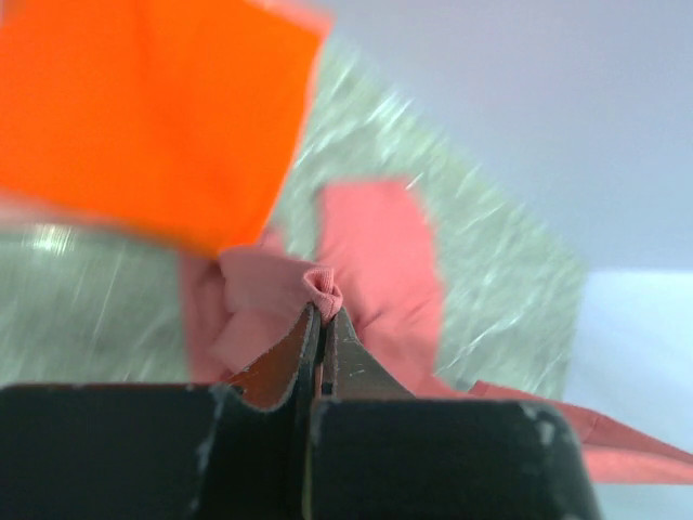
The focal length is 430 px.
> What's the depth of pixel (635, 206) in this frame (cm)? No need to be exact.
~67 centimetres.
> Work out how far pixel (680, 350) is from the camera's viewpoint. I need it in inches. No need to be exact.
~32 inches.
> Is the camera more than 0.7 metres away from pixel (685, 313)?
Yes.
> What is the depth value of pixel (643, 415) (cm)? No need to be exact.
~83 centimetres.
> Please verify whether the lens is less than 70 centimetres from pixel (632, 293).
No.
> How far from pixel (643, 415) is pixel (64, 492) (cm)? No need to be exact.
~105 centimetres.
